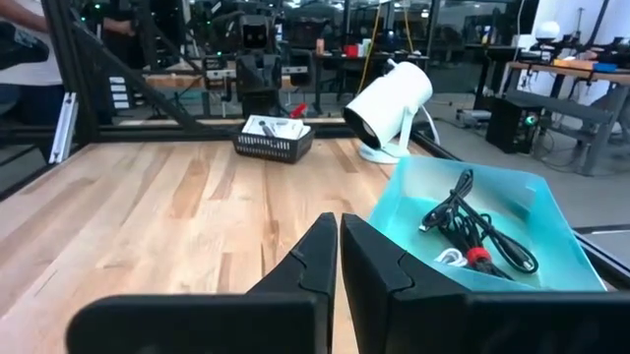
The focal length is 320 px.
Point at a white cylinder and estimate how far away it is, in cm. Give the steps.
Pixel: (399, 91)
Edge pixels: (357, 132), (423, 72)
Size in the image = √((423 − 357)² + (132 − 72)²) = 89 px
True size ≈ 16.7 cm
Distance = focal length × true size / size in the image = 320 × 16.7 / 89 = 60.0 cm
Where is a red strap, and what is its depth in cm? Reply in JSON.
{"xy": [477, 254], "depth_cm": 34.8}
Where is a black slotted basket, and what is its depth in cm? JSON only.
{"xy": [285, 150], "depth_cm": 58.9}
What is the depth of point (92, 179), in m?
0.528
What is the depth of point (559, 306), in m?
0.035
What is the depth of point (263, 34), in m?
0.528
